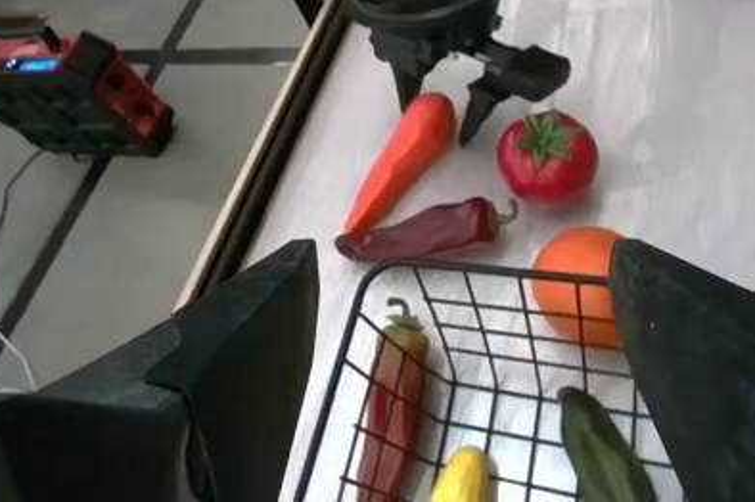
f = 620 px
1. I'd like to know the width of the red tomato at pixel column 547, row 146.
I'd estimate 6.5 centimeters.
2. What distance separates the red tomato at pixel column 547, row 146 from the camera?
I'd estimate 42.3 centimeters.
